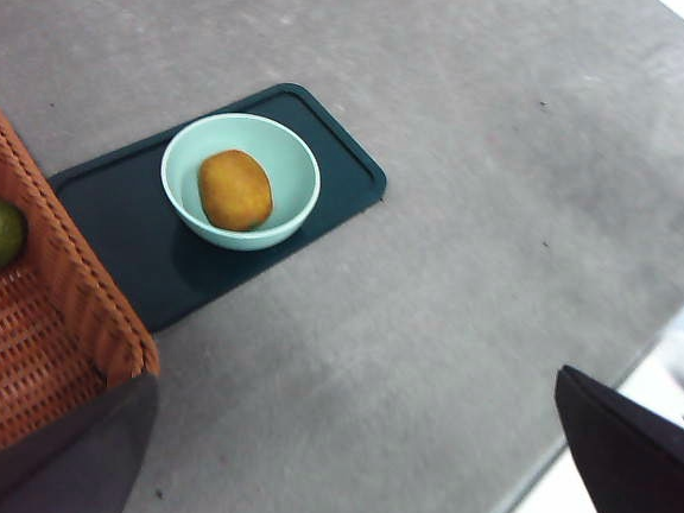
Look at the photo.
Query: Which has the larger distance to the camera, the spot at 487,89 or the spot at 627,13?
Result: spot at 627,13
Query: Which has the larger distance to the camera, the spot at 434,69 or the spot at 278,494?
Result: spot at 434,69
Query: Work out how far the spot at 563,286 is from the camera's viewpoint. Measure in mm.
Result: 498
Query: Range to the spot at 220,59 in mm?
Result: 565
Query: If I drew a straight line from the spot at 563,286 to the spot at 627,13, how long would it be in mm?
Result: 500
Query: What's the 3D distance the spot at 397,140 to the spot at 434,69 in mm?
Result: 127
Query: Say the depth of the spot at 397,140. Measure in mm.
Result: 553
